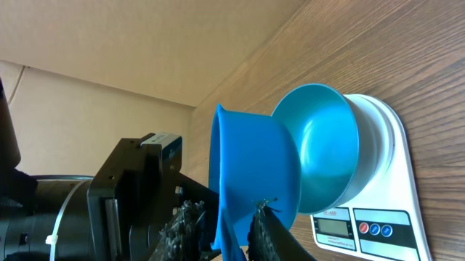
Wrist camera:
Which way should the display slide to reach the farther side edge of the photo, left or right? left
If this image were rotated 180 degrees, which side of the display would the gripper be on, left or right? right
